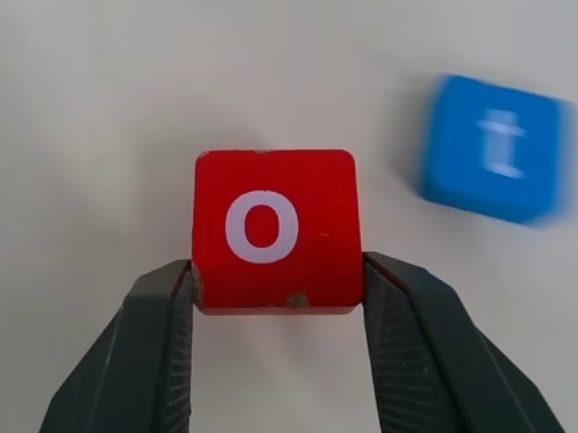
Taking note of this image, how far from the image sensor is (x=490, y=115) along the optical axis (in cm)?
12.9

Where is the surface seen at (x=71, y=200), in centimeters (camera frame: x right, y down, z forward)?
(-5.2, -0.4, 12.3)

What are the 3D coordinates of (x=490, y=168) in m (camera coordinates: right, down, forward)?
(0.046, -0.011, 0.125)

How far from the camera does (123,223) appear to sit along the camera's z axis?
0.12 m

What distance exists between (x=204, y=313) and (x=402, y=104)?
0.252ft

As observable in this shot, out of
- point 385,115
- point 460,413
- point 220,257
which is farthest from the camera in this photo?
point 385,115

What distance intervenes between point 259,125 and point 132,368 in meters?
0.08

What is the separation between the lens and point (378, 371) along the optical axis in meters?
0.09

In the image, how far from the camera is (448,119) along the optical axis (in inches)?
5.11

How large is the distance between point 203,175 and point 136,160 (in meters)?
0.03

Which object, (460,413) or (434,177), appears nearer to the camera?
(460,413)

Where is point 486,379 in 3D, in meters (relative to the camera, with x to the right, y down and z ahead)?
(0.024, 0.020, 0.065)

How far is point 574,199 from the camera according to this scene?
13.8cm

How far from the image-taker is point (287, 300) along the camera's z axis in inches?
3.81

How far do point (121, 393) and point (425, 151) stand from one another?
0.10 m

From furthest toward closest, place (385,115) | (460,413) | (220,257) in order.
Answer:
(385,115), (220,257), (460,413)

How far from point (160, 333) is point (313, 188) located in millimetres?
46

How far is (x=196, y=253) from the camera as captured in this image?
3.95 inches

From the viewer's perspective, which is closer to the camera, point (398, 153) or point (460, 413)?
point (460, 413)

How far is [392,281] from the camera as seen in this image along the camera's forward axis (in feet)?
0.28

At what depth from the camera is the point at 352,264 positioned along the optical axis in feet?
0.33

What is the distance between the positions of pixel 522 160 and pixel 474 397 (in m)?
0.08
